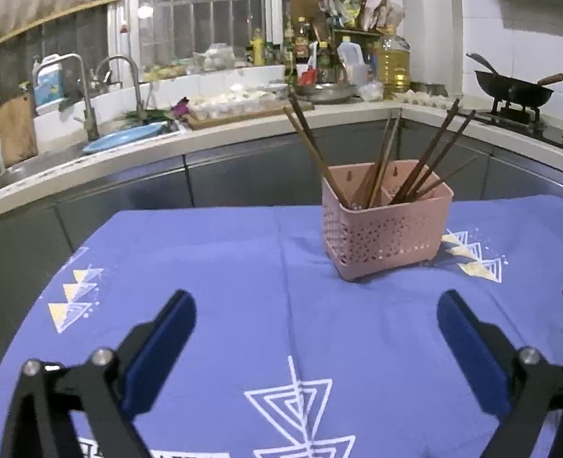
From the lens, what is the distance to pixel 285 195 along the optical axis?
2.874 feet

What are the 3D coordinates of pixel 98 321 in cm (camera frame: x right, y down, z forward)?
(-24.2, 12.1, 31.8)

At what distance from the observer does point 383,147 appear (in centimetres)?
38.1

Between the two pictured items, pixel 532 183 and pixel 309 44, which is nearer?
pixel 532 183

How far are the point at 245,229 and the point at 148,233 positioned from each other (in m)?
0.19

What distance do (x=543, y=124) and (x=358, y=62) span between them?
0.80m

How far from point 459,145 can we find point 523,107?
1.236 feet

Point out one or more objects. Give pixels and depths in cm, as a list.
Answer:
- bench (215, 276): 39.0 cm
- chopsticks (382, 157): 37.9 cm
- pink basket (386, 226): 33.2 cm

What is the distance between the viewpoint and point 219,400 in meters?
0.24

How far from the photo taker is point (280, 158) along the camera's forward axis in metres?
0.81

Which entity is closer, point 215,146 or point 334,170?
point 334,170

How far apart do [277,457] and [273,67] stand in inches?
52.93

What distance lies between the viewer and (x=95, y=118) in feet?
2.81

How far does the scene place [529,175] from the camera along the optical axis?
1.858ft

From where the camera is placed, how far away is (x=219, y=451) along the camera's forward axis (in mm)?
198

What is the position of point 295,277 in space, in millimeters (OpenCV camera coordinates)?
(18, 63, 380)

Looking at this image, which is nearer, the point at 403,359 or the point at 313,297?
the point at 403,359

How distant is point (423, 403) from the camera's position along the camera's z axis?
0.706ft
